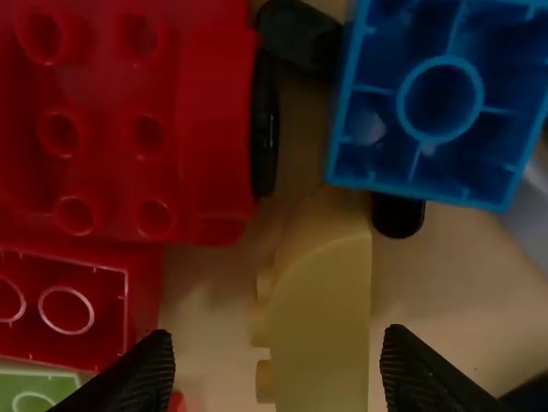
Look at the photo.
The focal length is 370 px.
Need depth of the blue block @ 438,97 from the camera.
70 mm or so.

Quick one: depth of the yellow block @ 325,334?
Its depth is about 77 mm.

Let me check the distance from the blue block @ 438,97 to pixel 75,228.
Best guess: 75 mm.

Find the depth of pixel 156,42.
64 mm, roughly.

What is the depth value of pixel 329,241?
About 69 mm from the camera.

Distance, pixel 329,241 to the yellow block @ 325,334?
Roughly 21 mm in a straight line.

